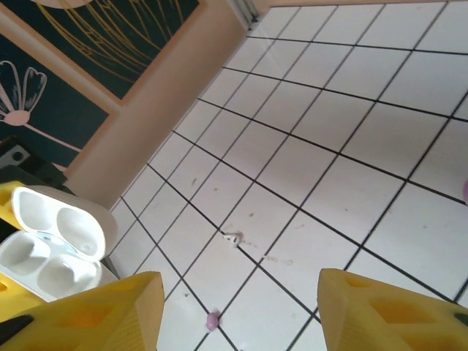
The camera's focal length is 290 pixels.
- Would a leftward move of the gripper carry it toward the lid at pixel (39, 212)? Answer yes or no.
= Yes
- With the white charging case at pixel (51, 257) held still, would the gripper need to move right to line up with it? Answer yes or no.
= No
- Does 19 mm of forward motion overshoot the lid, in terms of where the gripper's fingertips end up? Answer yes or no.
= No
